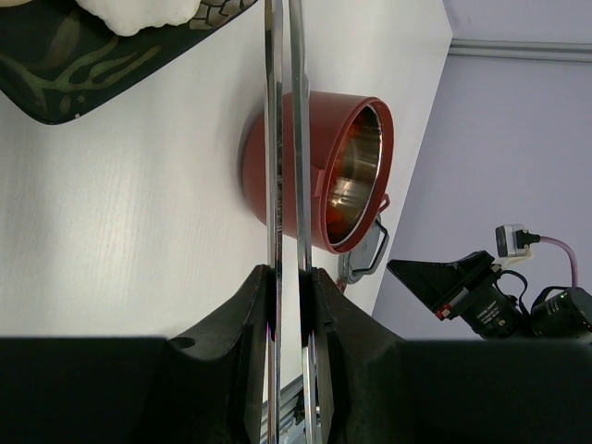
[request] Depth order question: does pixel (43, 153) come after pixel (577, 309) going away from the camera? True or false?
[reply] false
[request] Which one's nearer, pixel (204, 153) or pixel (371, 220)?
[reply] pixel (204, 153)
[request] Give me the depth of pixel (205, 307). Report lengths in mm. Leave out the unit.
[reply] 349
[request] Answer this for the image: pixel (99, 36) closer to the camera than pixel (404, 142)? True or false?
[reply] true
